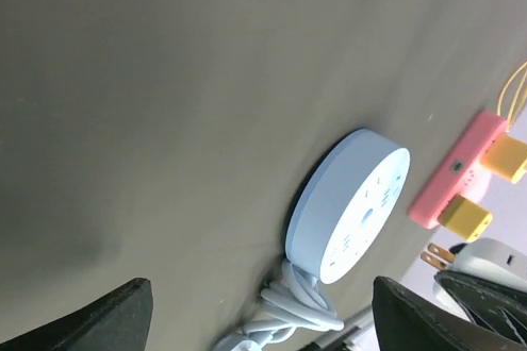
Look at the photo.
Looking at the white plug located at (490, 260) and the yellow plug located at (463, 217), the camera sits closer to the white plug.
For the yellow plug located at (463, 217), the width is 49 millimeters.
